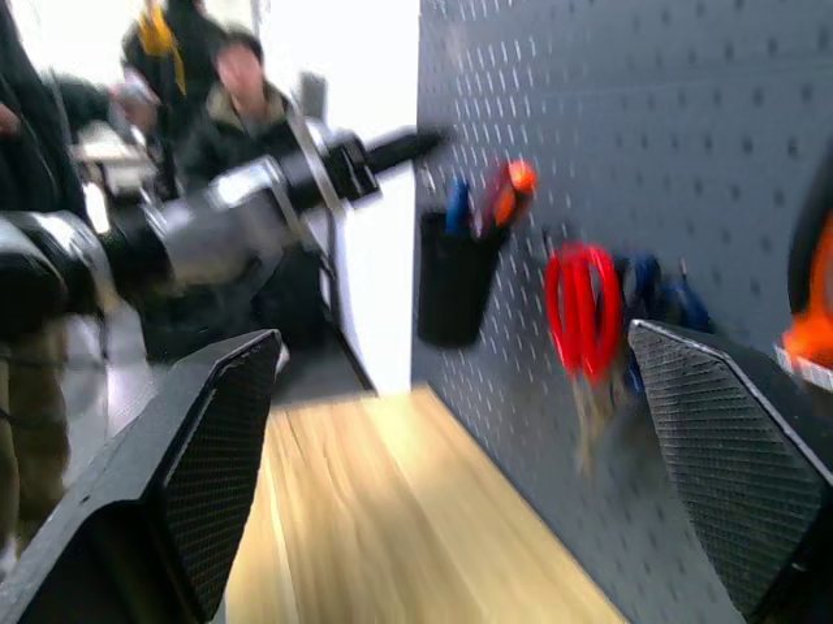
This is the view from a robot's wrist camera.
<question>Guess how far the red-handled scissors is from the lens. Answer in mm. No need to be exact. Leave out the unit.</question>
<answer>312</answer>
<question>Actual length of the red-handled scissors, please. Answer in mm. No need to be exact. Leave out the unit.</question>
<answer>82</answer>
